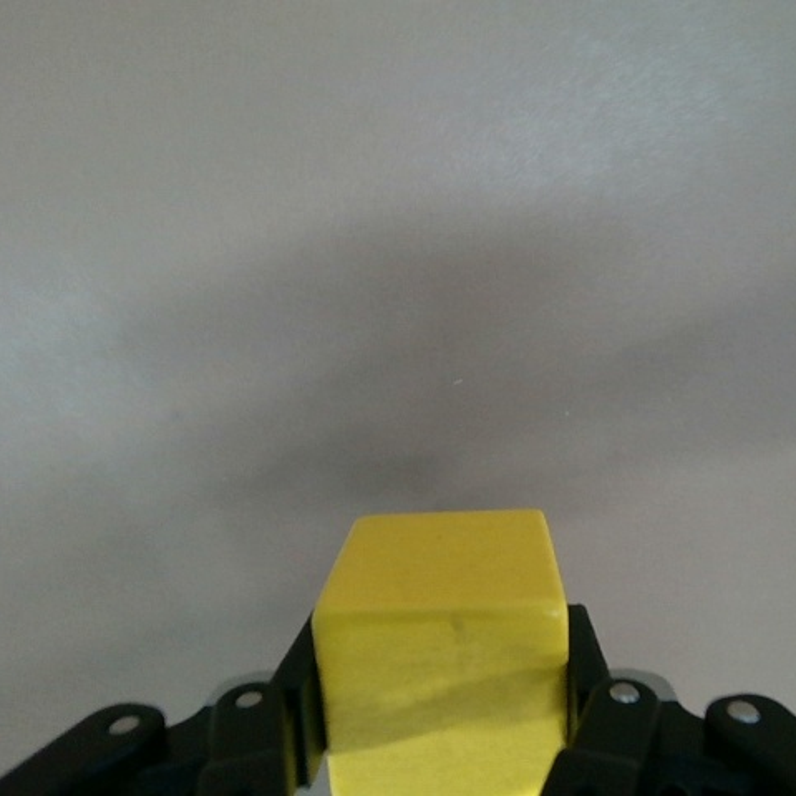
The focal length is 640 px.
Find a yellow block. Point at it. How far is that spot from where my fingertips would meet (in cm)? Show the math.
Where the fingertips would meet: at (451, 634), depth ≈ 16.4 cm
Yellow block: at (440, 617), depth ≈ 12.0 cm
Forward = object depth − fingertip depth = 12.0 − 16.4 = -4.4 cm
Right of the fingertips ≈ 0.1 cm
Down from the fingertips ≈ -1.9 cm
Straight-line distance = √(forward² + right² + down²) = √((-4.4)² + 0.1² + (-1.9)²) = 4.8 cm
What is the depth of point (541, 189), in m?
0.24
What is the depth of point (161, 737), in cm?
10.9
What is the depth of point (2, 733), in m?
0.32
